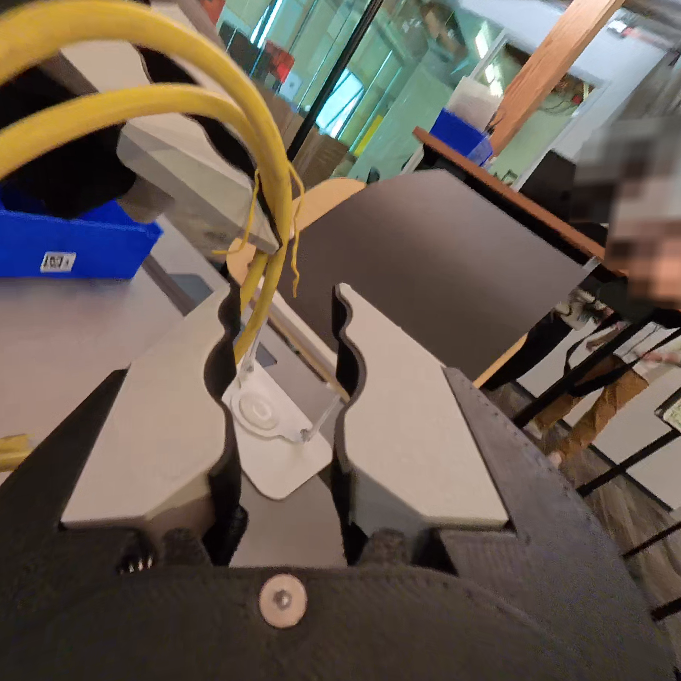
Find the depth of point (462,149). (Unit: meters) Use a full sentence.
Point (462,149) sits 1.62 m from the camera.
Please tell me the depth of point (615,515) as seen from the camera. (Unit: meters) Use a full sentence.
From the lens, point (615,515) is about 3.34 m away.
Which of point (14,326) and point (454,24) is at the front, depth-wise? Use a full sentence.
Between point (14,326) and point (454,24), the one that comes first in depth is point (14,326).
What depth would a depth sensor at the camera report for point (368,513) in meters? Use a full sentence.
Point (368,513) lies at roughly 0.08 m from the camera.
